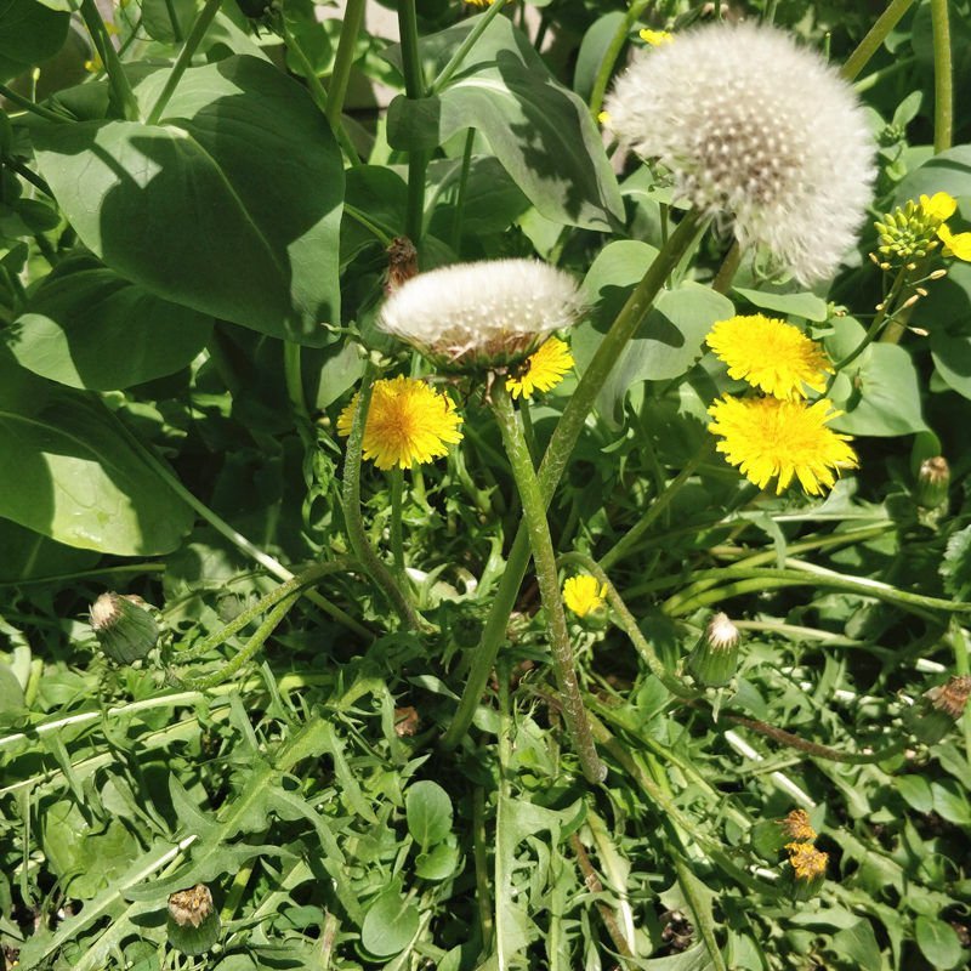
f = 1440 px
- the yellow dandelion flower at pixel (782,441) len: 4 cm.
- the green stem at pixel (558,464) distance from lens: 34 cm.
- width (the broad green leaf at pixel (214,197)): 9 cm.
